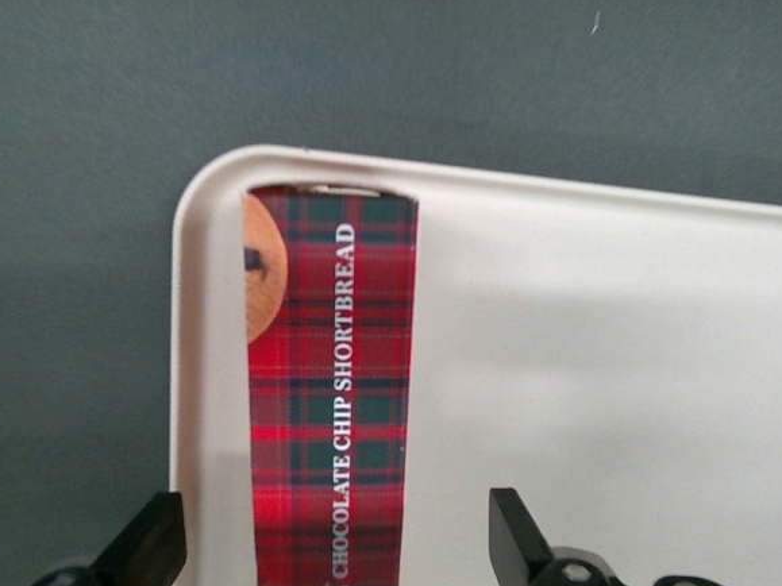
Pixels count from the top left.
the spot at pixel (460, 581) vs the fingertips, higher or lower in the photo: Lower
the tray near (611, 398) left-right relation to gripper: Right
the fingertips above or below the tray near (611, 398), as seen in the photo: Below
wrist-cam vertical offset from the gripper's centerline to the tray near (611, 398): 1.4 cm up
